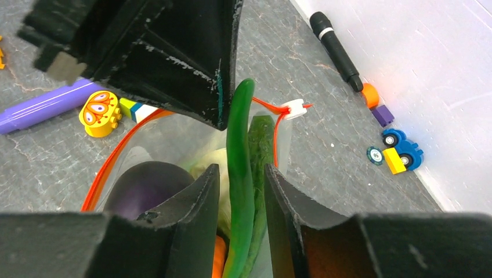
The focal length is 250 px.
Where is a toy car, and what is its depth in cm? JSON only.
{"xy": [395, 140], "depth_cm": 50.7}
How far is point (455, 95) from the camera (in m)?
0.441
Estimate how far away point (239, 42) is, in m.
0.538
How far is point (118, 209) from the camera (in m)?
0.182
